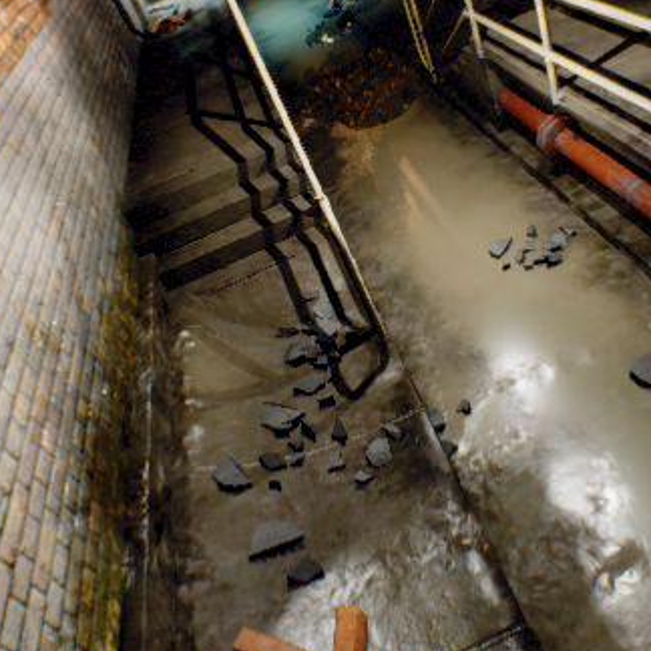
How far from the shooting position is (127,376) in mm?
3912

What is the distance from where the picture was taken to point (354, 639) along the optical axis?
2827 millimetres

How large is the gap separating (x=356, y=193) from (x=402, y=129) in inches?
45.4

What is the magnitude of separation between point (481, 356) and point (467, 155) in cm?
249

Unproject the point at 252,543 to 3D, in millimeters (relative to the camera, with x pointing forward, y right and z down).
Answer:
(3286, -324, 993)

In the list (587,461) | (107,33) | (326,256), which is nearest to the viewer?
(587,461)

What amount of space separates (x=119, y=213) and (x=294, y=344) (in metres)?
1.74

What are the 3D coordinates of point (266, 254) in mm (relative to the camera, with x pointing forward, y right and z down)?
(4856, -428, -560)

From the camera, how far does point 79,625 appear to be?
261cm

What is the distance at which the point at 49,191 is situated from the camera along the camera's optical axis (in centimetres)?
384

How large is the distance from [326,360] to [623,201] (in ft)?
7.21

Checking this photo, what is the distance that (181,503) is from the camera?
138 inches

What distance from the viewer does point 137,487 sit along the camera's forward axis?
3359mm

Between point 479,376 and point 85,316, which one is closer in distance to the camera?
point 85,316

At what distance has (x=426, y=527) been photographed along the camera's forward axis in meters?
3.25

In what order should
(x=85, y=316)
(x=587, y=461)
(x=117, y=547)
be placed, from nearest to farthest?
(x=117, y=547) < (x=587, y=461) < (x=85, y=316)

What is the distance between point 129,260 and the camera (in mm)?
4764

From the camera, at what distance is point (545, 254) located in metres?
4.37

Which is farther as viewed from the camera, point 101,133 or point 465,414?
point 101,133

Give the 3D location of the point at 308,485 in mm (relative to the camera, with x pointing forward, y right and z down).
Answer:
(3609, -70, 813)

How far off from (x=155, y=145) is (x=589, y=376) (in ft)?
14.1

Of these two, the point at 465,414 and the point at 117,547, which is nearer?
the point at 117,547

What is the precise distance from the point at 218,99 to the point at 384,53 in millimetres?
2845
